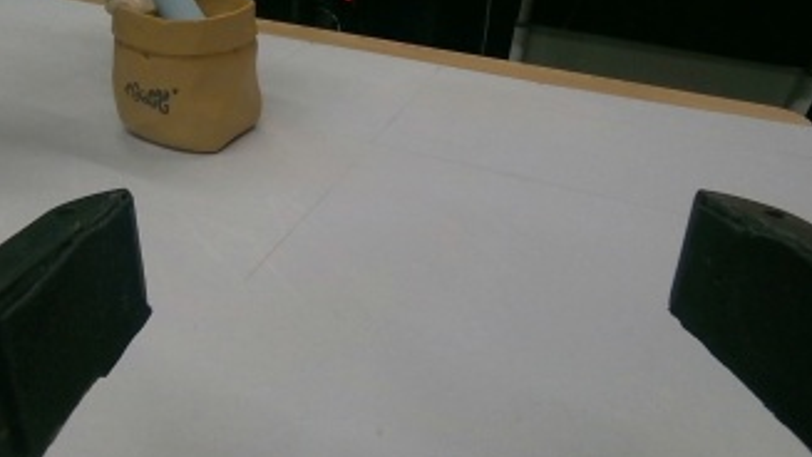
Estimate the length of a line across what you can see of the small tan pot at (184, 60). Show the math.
Actual size ~ 7.8 cm
Edge pixels: (112, 69), (254, 69)
Size in the image = 254 - 112 = 142 px
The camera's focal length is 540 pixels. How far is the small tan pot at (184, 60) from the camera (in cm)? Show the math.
Distance = focal length * actual size / size in the image = 540 * 7.8 / 142 = 29.7 cm
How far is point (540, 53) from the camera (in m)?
1.667
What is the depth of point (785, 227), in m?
0.075
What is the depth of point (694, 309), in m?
0.086
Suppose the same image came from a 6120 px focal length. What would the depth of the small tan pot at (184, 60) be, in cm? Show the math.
Distance = focal length * actual size / size in the image = 6120 * 7.8 / 142 = 336.2 cm
